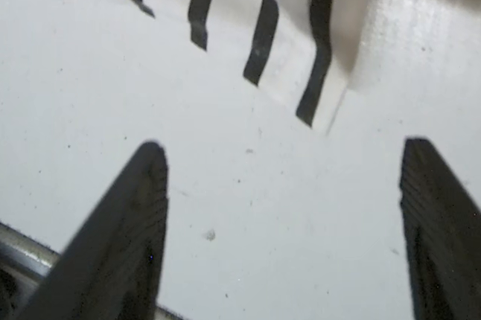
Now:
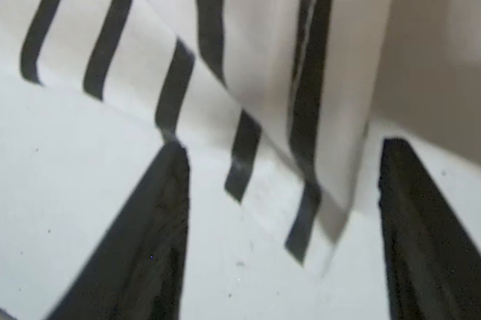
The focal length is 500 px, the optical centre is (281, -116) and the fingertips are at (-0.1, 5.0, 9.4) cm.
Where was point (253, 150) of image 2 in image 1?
[271, 36]
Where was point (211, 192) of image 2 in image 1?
[231, 79]
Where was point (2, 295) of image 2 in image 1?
[17, 216]
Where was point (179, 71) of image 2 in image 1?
out of view
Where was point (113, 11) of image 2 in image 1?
out of view
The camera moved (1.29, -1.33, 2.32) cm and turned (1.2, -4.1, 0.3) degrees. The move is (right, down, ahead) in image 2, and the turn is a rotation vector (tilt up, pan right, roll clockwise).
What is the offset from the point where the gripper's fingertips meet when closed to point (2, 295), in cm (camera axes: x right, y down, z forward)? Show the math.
Same point in image 1: (17, 216)
Lens distortion: small
Without the rotation = (17, 216) rotated by (-1.2, 4.1, -0.3) degrees = (60, 221)
Disparity in y = 221 - 295 = -74 px
Pixels from centre = 221 - (-116) = 337 px
Depth = (focal length * move down - pixels from centre * move ahead) / disparity = (500 * (-1.33) - 337 * 2.32) / (-74) = (-665 - 781.84) / (-74) = -1446.84 / (-74) = 19.6 cm
Right of the camera ~ -11.0 cm
Down from the camera ~ 15.1 cm
From the fingertips = (right, down, depth) - fingertips = (-11.0, 15.1, 19.6) - (-0.1, 5.0, 9.4) = (-10.9, 10.1, 10.2) cm
If I closed now, would that point be between the fingertips? no
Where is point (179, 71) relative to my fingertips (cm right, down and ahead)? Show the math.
Same point in image 1: out of view, so can't triangulate
Depth by eye ~ 12.6 cm
Right of the camera ~ -2.6 cm
Down from the camera ~ 4.4 cm
From the fingertips = (right, down, depth) - fingertips = (-2.6, 4.4, 12.6) - (-0.1, 5.0, 9.4) = (-2.5, -0.6, 3.2) cm
If I closed now, would that point be between the fingertips? no
